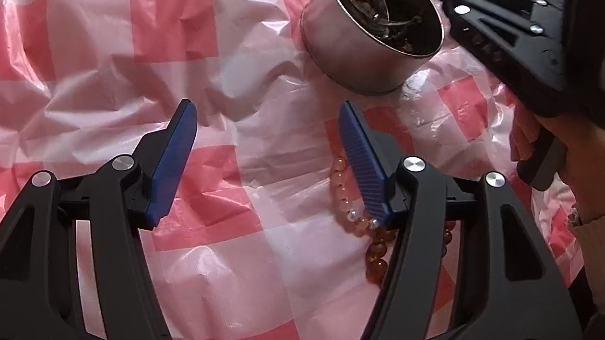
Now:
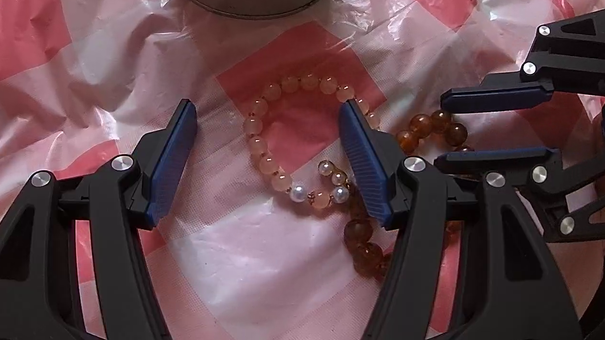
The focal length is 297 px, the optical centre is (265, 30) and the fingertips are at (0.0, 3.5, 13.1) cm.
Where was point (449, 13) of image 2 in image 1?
[469, 128]
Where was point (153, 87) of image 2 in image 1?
[276, 114]
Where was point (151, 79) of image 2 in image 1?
[277, 108]
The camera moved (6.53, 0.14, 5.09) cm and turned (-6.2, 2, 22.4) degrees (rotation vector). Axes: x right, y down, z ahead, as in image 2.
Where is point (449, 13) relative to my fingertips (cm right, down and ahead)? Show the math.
Match in image 1: (469, 128)
Lens distortion: too large to triangulate
Depth by eye ≈ 15.1 cm
Right of the camera ≈ 10.9 cm
Down from the camera ≈ -1.0 cm
From the fingertips = (right, down, depth) − fingertips = (10.9, -1.0, 15.1) − (0.0, 3.5, 13.1) = (10.9, -4.5, 2.0) cm
Between the fingers? no
